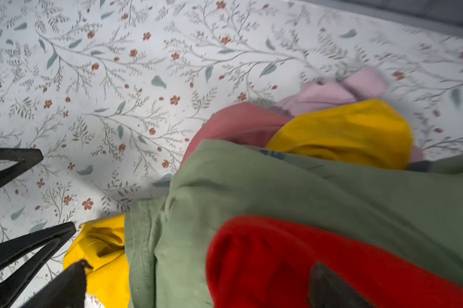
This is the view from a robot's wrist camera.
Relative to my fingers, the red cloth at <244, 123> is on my right.
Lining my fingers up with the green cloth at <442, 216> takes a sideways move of 16.1 cm to the right.
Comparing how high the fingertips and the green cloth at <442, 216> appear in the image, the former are lower.
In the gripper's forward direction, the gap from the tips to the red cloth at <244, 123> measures 19.4 cm.
